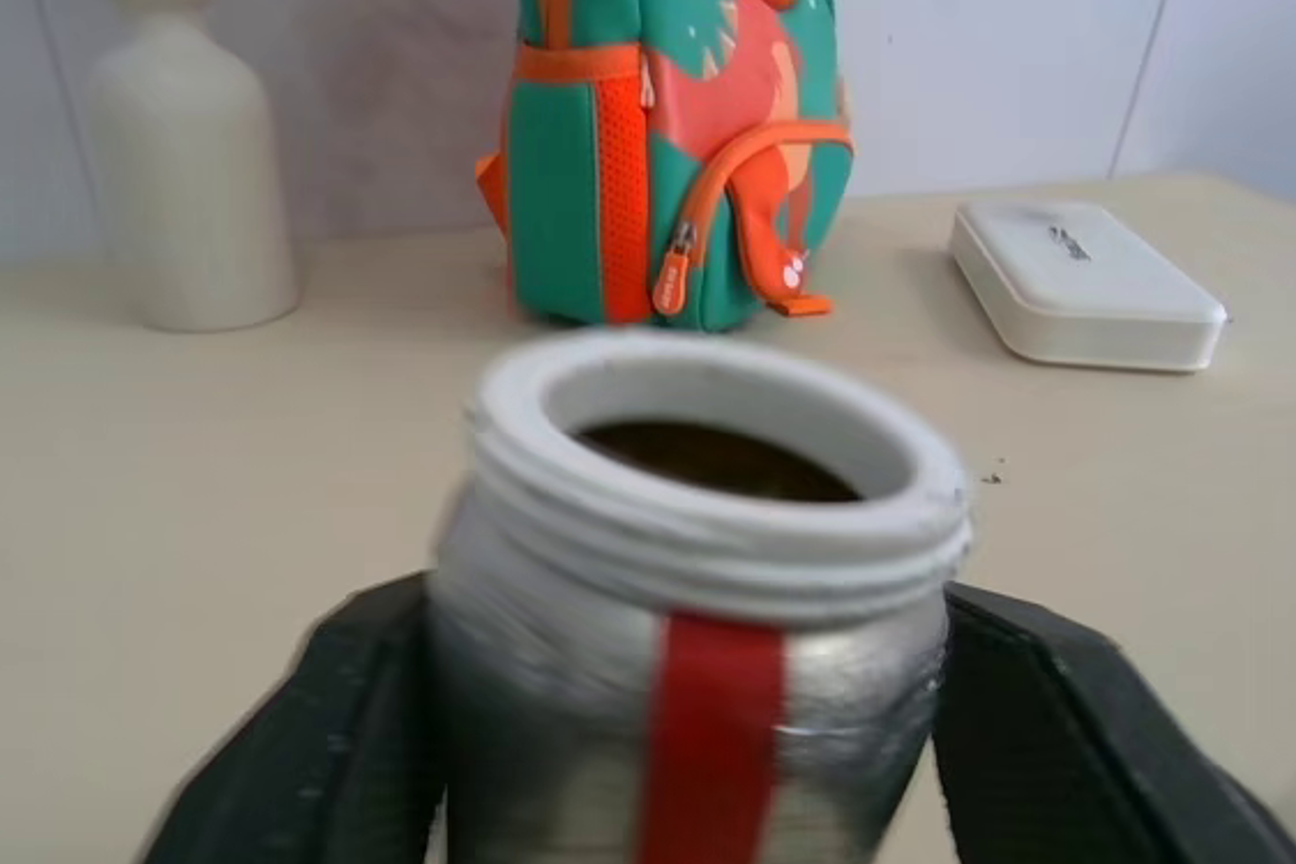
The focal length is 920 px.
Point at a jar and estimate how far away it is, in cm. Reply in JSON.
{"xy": [692, 749], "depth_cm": 6.5}
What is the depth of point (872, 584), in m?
0.06
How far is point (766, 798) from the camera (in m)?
0.07
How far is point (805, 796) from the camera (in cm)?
6.9
